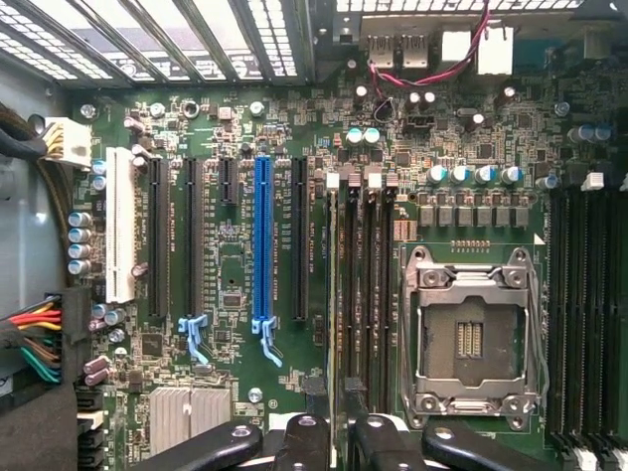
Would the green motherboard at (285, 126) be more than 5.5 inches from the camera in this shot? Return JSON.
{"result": true}
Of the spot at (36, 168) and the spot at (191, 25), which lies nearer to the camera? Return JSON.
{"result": "spot at (191, 25)"}
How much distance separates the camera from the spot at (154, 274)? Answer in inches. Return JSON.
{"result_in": 8.6}
